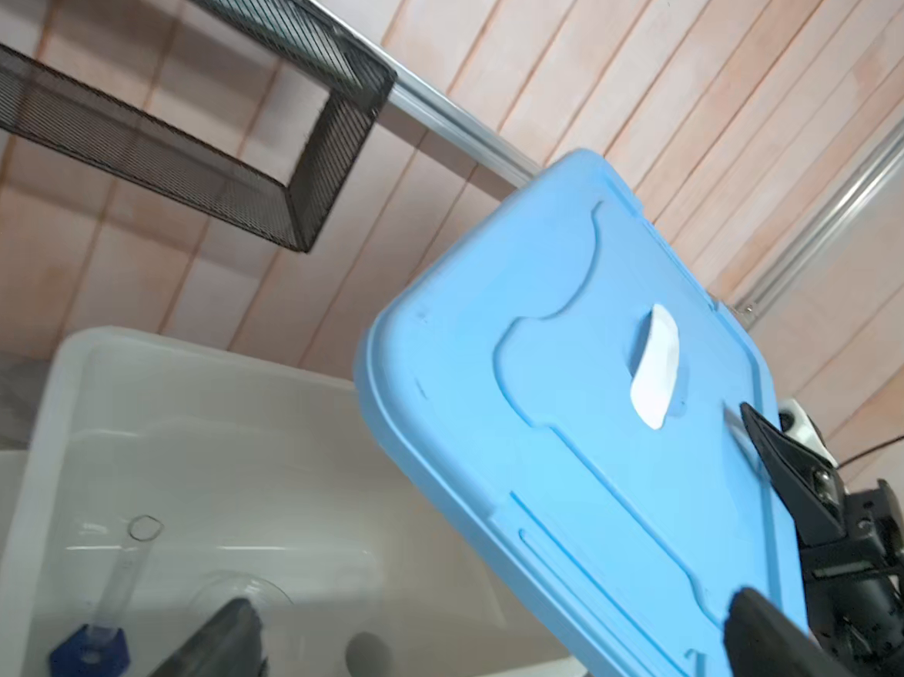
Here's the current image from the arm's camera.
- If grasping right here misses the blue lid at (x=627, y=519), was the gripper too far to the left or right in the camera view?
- left
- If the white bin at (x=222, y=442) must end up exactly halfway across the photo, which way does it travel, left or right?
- right
